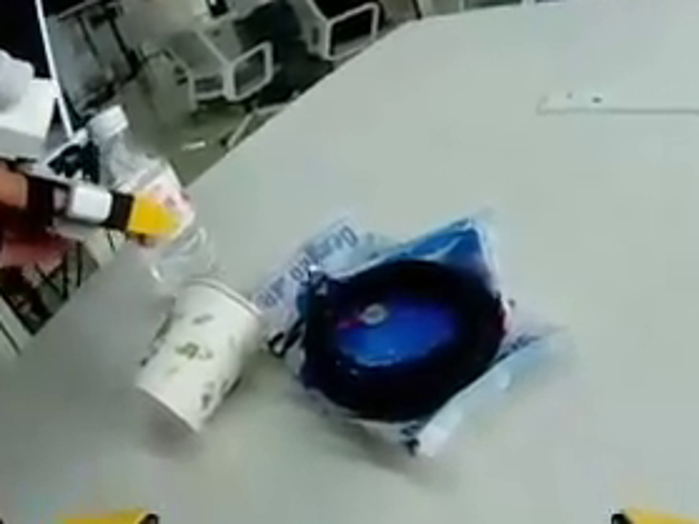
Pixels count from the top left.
If I push the paper cup from its right side, will it move away from the centre or toward the centre of the photo?
Answer:
away from the centre
Is a small rightward camera yaw a good way to centre the paper cup?
Answer:
no
